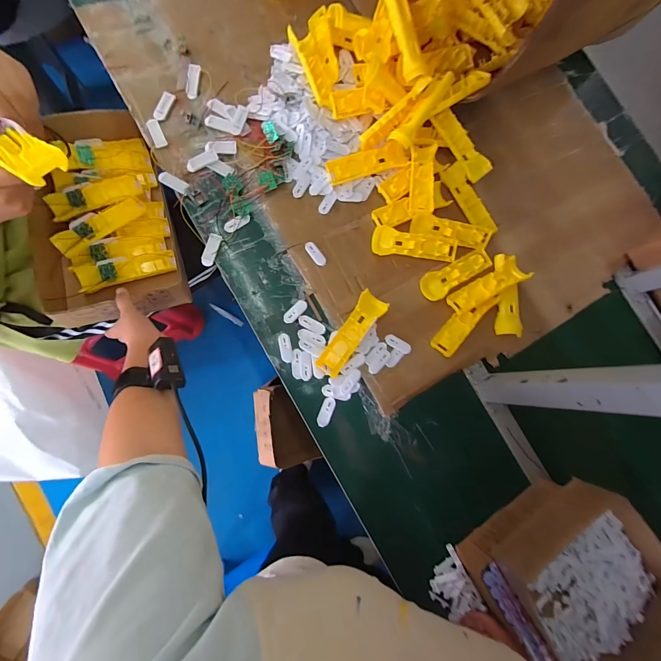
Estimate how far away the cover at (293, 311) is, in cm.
54.7
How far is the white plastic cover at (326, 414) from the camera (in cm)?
52.7
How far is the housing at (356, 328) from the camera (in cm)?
54.0
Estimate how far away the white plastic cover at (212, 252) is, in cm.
54.3
